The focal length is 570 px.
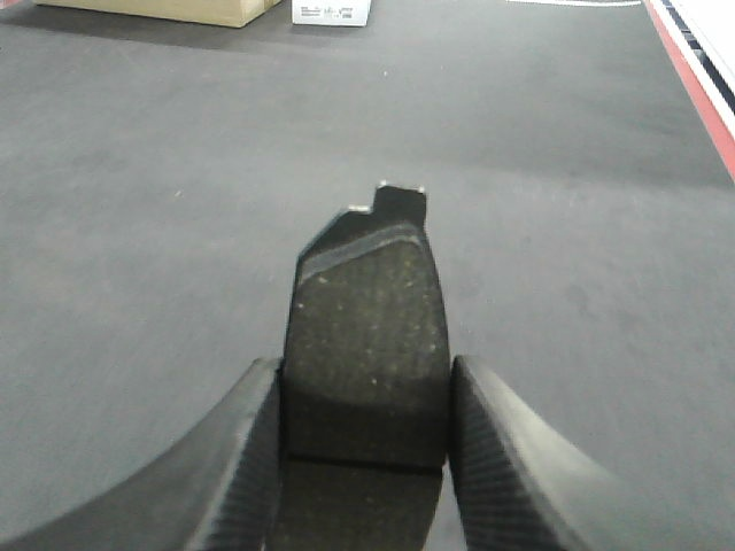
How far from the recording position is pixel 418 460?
11.7 centimetres

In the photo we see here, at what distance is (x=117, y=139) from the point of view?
0.68 m

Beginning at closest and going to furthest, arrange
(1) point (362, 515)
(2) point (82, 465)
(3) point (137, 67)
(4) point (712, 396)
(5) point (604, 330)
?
1. (1) point (362, 515)
2. (2) point (82, 465)
3. (4) point (712, 396)
4. (5) point (604, 330)
5. (3) point (137, 67)

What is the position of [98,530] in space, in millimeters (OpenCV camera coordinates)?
(-33, 34, 70)

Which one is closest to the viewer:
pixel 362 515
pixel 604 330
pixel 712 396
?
pixel 362 515

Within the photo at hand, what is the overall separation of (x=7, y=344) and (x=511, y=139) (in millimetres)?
569

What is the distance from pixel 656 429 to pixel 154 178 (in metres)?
0.52

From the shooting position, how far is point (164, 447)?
0.36 m

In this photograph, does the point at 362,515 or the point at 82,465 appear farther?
the point at 82,465

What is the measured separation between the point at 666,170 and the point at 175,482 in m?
0.69

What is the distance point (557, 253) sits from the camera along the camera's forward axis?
52.3 cm

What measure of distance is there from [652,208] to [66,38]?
0.92 m

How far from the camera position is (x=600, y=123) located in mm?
743

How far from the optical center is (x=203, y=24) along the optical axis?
100.5cm

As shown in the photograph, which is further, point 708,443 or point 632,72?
point 632,72

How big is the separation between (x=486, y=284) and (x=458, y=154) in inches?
9.24

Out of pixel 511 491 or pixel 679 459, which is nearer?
pixel 511 491

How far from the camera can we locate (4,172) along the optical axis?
0.61 meters

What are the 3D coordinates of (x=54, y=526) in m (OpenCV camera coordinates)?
(-0.042, 0.036, 0.076)

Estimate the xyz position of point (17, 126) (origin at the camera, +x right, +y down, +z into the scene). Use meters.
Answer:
(-0.427, -0.159, 0.697)

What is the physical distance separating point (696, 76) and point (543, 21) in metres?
0.30

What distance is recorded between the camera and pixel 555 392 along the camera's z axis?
400mm

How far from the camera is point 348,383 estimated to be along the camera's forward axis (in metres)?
0.10
